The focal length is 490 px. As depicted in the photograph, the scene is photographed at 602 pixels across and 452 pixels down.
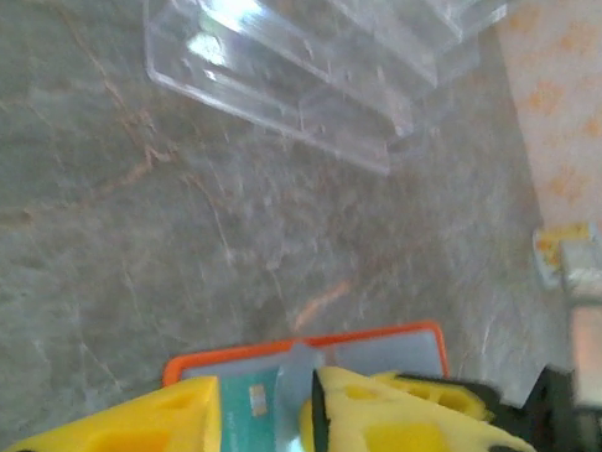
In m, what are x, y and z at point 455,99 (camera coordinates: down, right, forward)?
(-0.131, 0.158, 0.511)

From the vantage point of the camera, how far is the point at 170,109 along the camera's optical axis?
0.20 meters

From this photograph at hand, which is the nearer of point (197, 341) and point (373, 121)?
point (197, 341)

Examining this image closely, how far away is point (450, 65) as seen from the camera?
0.32m

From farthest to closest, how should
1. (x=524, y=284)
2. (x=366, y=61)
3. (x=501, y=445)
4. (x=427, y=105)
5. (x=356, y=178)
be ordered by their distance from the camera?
1. (x=524, y=284)
2. (x=427, y=105)
3. (x=356, y=178)
4. (x=366, y=61)
5. (x=501, y=445)

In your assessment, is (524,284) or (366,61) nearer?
(366,61)

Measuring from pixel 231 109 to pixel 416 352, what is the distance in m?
0.19

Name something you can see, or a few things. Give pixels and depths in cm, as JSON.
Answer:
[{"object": "teal card", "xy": [248, 412], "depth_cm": 18.4}]

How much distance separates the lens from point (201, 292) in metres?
0.19

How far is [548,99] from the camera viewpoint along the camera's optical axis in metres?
0.77

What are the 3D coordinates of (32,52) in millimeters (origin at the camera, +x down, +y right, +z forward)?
(-58, -89, 153)

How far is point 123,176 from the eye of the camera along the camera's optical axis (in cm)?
17.2

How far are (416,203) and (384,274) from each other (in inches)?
3.38

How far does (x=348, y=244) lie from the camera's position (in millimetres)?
284

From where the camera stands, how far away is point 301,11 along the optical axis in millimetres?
237

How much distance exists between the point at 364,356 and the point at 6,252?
0.606ft

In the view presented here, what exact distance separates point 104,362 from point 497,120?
595mm

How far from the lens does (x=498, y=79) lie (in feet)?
2.27
